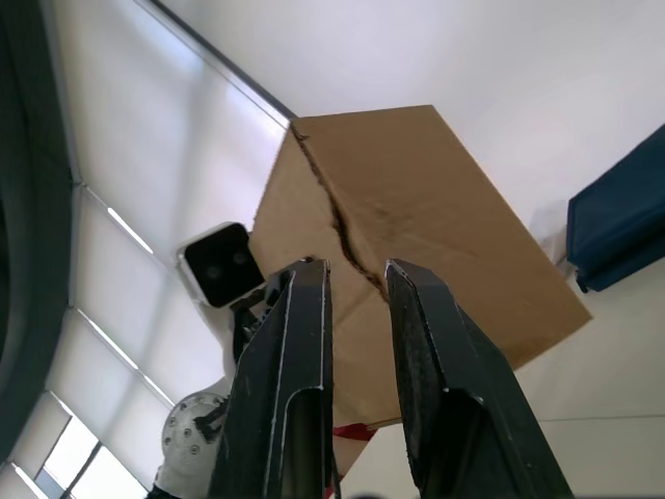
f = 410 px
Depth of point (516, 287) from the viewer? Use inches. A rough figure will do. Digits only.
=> 5
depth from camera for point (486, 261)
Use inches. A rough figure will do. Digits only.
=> 5
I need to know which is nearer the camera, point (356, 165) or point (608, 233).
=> point (356, 165)
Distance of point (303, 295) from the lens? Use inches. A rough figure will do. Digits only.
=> 3
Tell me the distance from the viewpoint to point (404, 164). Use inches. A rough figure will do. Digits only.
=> 6
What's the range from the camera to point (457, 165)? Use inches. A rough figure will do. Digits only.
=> 6
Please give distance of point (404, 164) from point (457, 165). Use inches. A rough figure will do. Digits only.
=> 1
